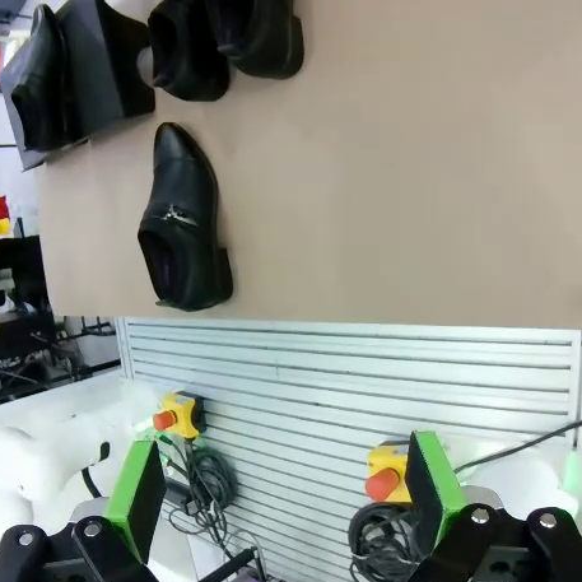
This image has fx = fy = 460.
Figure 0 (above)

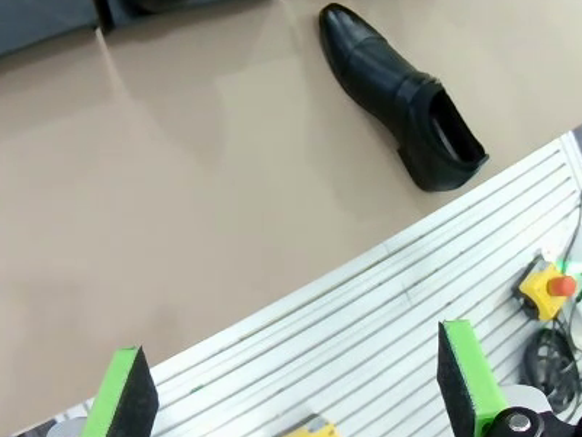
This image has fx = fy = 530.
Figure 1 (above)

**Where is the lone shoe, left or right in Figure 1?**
right

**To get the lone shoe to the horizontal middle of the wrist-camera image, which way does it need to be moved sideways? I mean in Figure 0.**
right

